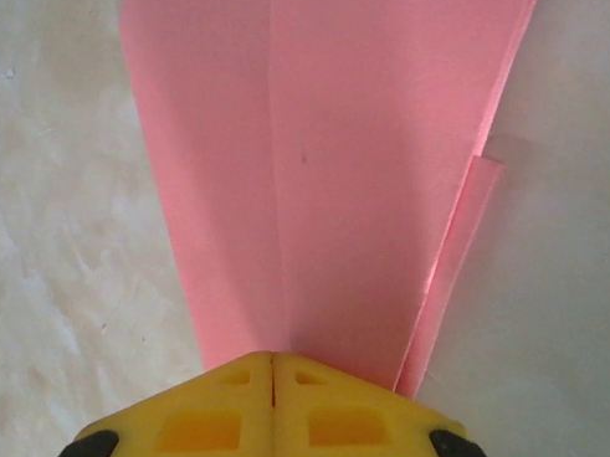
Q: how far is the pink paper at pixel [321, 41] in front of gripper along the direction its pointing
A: 0.025 m
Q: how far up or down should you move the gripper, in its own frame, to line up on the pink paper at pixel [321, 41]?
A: up: 0.059 m
